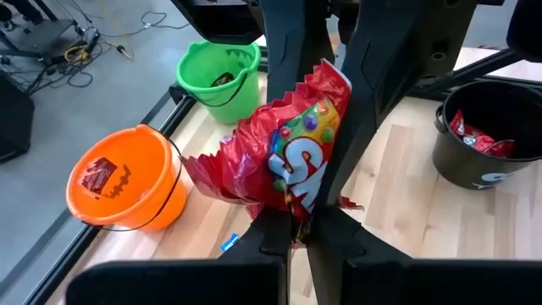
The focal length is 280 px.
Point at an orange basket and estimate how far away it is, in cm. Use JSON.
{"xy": [124, 190], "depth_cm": 51.2}
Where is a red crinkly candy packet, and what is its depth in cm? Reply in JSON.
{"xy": [264, 169], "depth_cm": 7.9}
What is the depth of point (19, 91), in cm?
213.0
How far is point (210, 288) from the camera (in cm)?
3.6
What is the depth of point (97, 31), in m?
2.689
